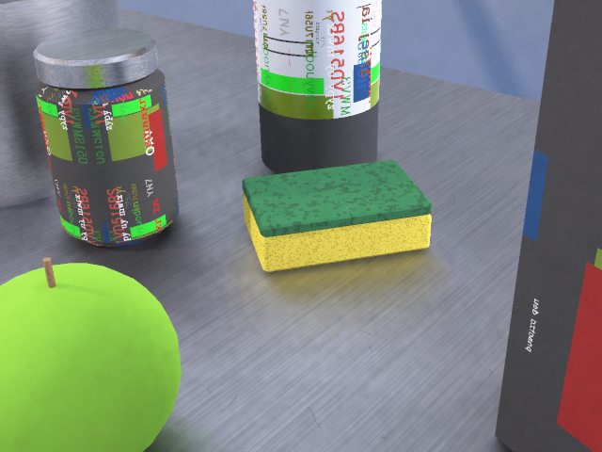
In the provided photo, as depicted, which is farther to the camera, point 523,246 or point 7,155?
point 7,155

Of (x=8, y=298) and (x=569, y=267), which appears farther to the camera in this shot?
(x=8, y=298)

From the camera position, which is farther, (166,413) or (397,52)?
(397,52)

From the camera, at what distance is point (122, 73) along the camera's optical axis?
36.8cm

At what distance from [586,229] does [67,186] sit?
267 mm

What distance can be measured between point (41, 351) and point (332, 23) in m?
0.264

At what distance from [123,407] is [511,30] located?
616 mm

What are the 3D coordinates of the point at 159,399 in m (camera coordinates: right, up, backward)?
(-0.047, -0.057, -0.254)

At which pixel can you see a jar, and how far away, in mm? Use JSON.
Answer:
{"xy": [107, 135], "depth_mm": 375}

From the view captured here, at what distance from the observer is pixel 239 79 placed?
64.6 centimetres

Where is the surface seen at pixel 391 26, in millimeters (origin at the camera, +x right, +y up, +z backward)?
(98, 214, -832)

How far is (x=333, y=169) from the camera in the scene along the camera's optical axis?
427 mm

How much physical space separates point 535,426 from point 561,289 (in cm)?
5.6

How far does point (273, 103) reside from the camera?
46.4 centimetres

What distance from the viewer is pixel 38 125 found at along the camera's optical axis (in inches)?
17.46

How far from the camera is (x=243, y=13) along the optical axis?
968 millimetres

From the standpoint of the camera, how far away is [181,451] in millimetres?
283

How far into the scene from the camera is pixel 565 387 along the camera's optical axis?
0.804ft
